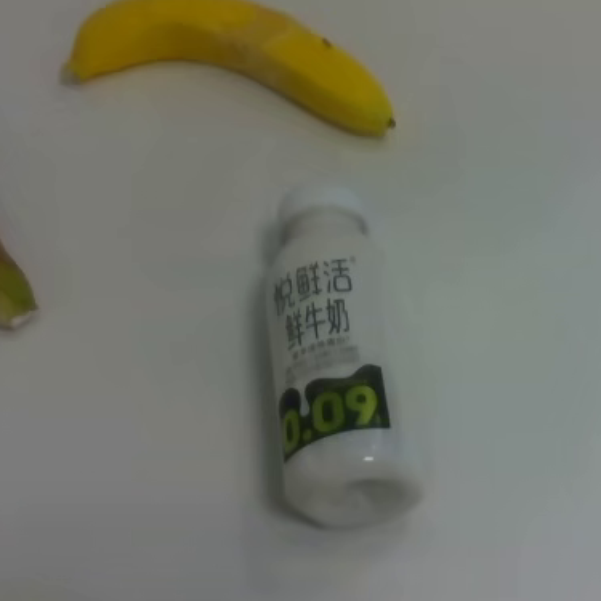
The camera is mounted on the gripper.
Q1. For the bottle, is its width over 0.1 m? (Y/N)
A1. N

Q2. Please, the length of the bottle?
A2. 0.151 m

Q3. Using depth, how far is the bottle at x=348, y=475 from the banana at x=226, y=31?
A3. 0.273 m

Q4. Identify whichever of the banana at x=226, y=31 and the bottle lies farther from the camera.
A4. The banana

